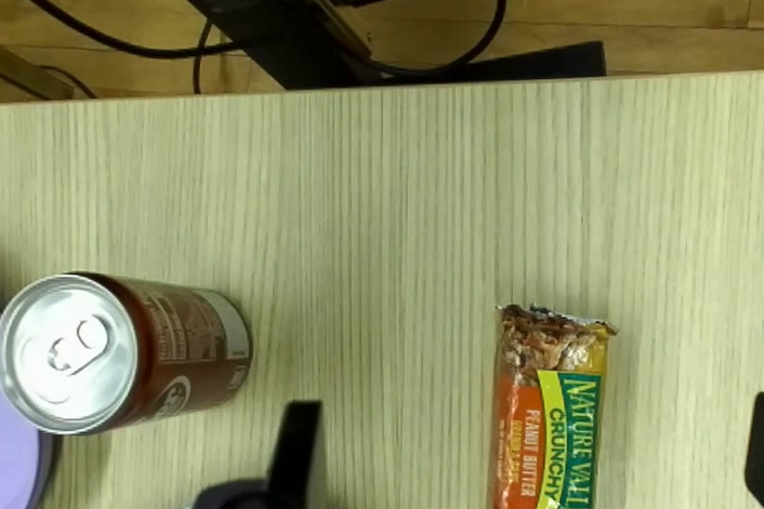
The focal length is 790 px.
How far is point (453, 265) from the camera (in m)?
0.34
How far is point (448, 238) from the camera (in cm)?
34.5
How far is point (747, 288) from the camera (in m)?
0.32
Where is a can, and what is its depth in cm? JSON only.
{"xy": [124, 349], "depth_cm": 26.4}
